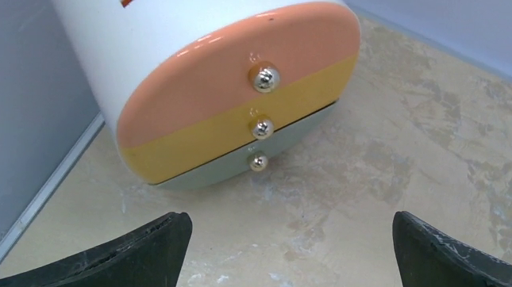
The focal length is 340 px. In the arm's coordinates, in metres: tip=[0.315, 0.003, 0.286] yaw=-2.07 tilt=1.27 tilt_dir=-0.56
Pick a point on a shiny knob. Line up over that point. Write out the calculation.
Shiny knob: pixel (263, 73)
Going straight down, the gripper lands at: (257, 277)
Error right in the image ≈ -0.014 m
Error up in the image ≈ 0.115 m
Image right, in the arm's axes = (cos(yaw), sin(yaw)) = (cos(-2.07), sin(-2.07)) = (-0.479, -0.878)
Image up, in the arm's axes = (-sin(yaw), cos(yaw)) = (0.878, -0.479)
Move = error right × image right + error up × image up = -0.014 × (-0.479, -0.878) + 0.115 × (0.878, -0.479) = (0.108, -0.043) m
Goal = tip + move = (0.315, 0.003) + (0.108, -0.043) = (0.423, -0.040) m
Distance to move = √(0.108² + (-0.043)²) = 0.116 m
Lined up before moving (within 0.02 m)? 0.116 ≥ 0.02, so no
